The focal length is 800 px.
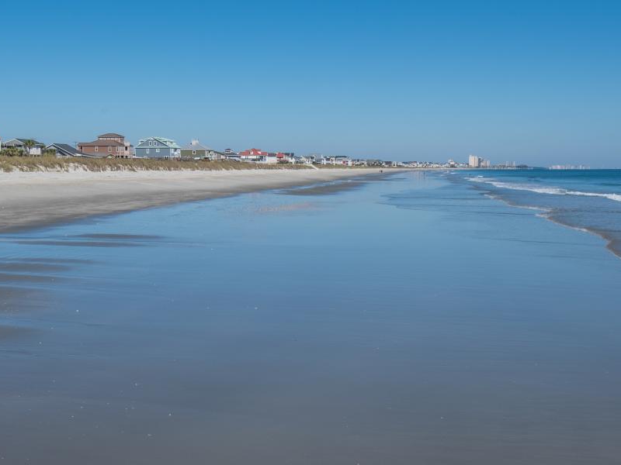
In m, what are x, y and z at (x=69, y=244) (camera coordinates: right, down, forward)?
(-3.86, 0.19, 12.46)

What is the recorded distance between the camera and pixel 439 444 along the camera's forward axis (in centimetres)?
381

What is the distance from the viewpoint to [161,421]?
3.97m

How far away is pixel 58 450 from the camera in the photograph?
11.4ft

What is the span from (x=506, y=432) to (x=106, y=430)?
1.96m

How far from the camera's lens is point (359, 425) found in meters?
4.03

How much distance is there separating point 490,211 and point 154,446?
73.5ft

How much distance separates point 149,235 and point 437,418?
35.3ft

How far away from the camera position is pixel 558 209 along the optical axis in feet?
88.9

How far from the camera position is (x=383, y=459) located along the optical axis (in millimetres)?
3583

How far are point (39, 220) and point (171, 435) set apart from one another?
14779 millimetres

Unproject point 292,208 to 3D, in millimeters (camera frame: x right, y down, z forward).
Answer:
(-625, -786, 25646)

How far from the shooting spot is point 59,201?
26273 millimetres

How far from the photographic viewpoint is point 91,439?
3638 millimetres

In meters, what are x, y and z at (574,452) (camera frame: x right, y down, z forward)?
(1.20, 1.01, 3.75)

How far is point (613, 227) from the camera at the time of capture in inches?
739

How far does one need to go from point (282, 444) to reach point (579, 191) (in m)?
50.5
